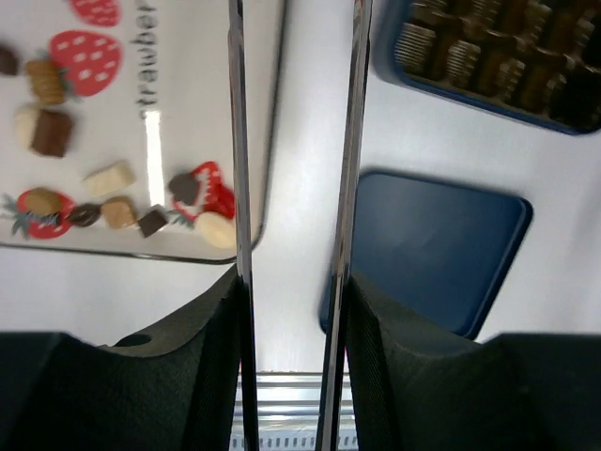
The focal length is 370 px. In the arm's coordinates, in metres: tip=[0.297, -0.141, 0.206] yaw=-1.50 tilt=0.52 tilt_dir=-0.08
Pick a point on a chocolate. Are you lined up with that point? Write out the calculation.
Chocolate: at (54, 126)
Spot straight below the gripper: (275, 171)
Gap right in the picture ≈ -0.169 m
Gap up in the picture ≈ 0.041 m
Picture right, in the arm's axes = (cos(yaw), sin(yaw)) = (cos(-1.50), sin(-1.50)) = (0.071, -0.997)
Picture up, in the arm's axes = (-sin(yaw), cos(yaw)) = (0.997, 0.071)
Move = gap right * picture right + gap up * picture up = -0.169 * (0.071, -0.997) + 0.041 * (0.997, 0.071) = (0.029, 0.171) m
New position = tip + move = (0.297, -0.141) + (0.029, 0.171) = (0.326, 0.030) m
Distance to move = sqrt(0.029^2 + 0.171^2) = 0.173 m
Lined up (within 0.02 m)? 0.173 >= 0.02, so no
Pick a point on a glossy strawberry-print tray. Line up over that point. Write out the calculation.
Glossy strawberry-print tray: at (143, 63)
Spot straight below the gripper: (275, 171)
Gap right in the picture ≈ -0.101 m
Gap up in the picture ≈ 0.086 m
Picture right, in the arm's axes = (cos(yaw), sin(yaw)) = (cos(-1.50), sin(-1.50)) = (0.071, -0.997)
Picture up, in the arm's axes = (-sin(yaw), cos(yaw)) = (0.997, 0.071)
Move = gap right * picture right + gap up * picture up = -0.101 * (0.071, -0.997) + 0.086 * (0.997, 0.071) = (0.079, 0.107) m
New position = tip + move = (0.297, -0.141) + (0.079, 0.107) = (0.376, -0.034) m
Distance to move = sqrt(0.079^2 + 0.107^2) = 0.133 m
Lined up already (within 0.02 m)? 0.133 >= 0.02, so no
